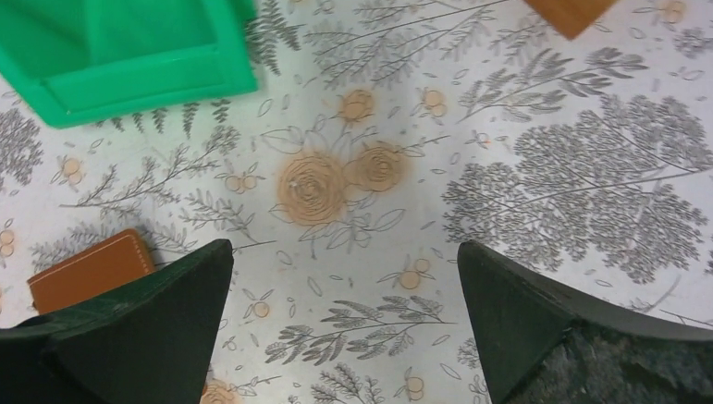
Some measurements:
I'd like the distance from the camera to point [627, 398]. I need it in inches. 2.4
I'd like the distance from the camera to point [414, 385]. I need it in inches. 9.1
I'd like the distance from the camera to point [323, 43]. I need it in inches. 9.5
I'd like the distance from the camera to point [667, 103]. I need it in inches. 9.1
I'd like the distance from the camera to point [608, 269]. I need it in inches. 9.0
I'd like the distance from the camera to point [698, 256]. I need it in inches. 8.9
